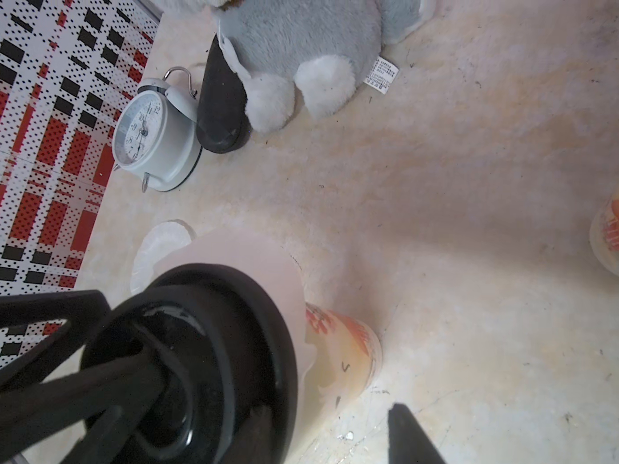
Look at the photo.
1. Euclidean distance, fingertips → the grey plush dog at (305, 43) in centimeters?
approx. 28.3 cm
